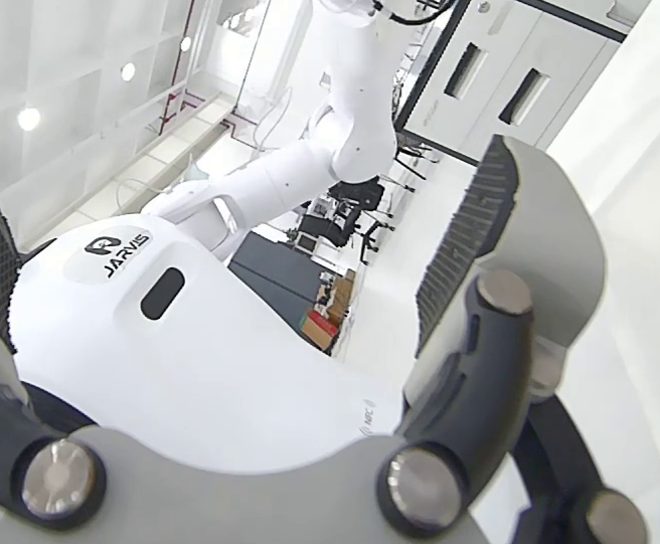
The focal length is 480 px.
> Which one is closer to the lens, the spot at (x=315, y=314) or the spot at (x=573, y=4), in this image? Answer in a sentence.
The spot at (x=573, y=4) is closest.
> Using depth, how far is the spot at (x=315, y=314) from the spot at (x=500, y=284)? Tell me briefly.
471.2 centimeters
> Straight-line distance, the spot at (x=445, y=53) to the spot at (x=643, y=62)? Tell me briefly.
Estimated: 43.3 centimeters.
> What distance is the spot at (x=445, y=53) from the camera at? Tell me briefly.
Somewhere near 100.0 centimeters.
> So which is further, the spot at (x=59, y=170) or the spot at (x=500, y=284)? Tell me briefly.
The spot at (x=59, y=170).
